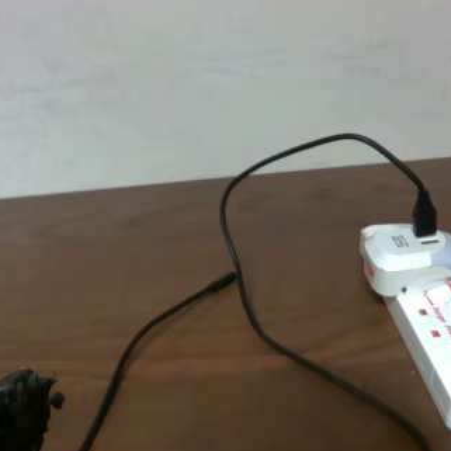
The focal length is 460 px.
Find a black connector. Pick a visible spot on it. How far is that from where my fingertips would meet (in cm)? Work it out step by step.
Where the fingertips would meet: at (258, 407), depth: about 9.5 cm
Black connector: at (425, 211), depth: about 34.9 cm
Ahead = object depth - fingertip depth = 34.9 - 9.5 = 25.4 cm
Right of the fingertips: about 12.7 cm
Down from the fingertips: about -5.6 cm
Total distance = sqrt(ahead^2 + right^2 + down^2) = sqrt(25.4^2 + 12.7^2 + (-5.6)^2) = 28.9 cm
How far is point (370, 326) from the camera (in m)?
0.354
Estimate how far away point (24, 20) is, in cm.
51.3
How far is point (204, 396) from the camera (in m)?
0.309
